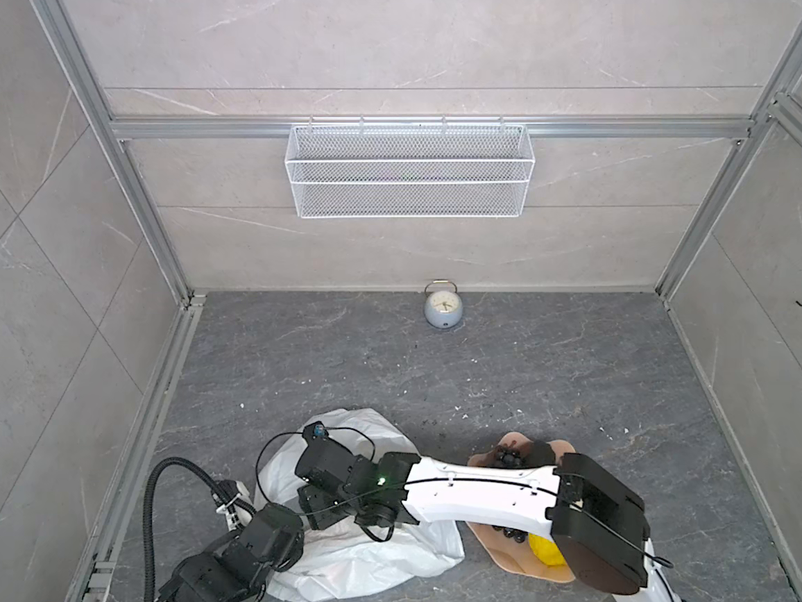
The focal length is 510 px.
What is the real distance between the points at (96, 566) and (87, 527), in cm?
8.7
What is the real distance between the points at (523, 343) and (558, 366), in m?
0.091
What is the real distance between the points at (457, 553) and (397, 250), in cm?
66.6
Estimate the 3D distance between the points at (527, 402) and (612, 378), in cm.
19.8
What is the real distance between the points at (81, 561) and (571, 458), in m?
0.864
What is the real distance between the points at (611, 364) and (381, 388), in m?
0.501
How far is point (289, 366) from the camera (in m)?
1.087
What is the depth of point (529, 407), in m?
1.024
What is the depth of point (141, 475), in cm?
94.8
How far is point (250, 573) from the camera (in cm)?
60.4
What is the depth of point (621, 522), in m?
0.512
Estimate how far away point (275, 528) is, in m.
0.608
